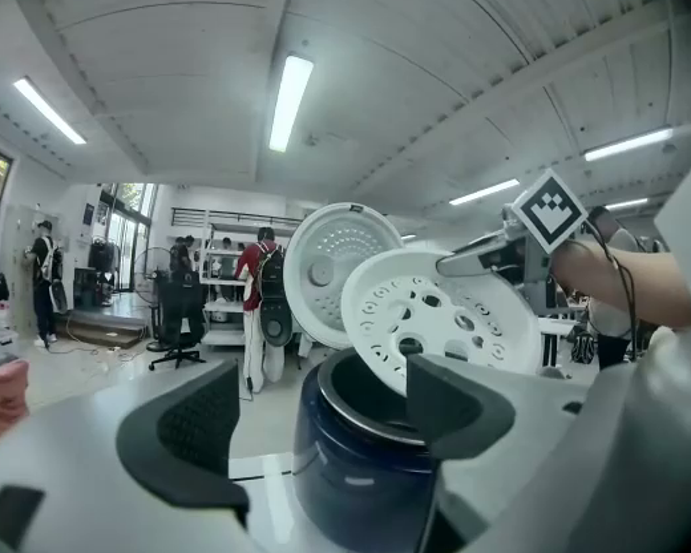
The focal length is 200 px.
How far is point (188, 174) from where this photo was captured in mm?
2475

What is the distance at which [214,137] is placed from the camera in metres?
1.87

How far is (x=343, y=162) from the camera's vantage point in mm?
2844

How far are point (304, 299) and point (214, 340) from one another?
2864 mm

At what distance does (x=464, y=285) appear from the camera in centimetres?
24.5

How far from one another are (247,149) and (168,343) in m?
2.55

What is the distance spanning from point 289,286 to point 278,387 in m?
2.00

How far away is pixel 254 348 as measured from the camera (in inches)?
65.89

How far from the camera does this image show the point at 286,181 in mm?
3266

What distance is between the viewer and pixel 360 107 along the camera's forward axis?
1.70 meters

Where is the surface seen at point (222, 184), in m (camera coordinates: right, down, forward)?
(-2.028, -1.528, 2.766)

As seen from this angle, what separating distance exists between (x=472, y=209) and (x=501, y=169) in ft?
6.01

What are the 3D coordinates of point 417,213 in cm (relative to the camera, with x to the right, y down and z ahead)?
(177.8, -151.4, 463.3)

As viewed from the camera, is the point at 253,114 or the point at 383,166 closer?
the point at 253,114

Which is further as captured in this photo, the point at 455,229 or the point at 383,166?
the point at 455,229

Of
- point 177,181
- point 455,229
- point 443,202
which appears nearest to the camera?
point 177,181

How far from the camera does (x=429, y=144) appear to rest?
222.9 cm

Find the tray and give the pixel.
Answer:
(441, 319)
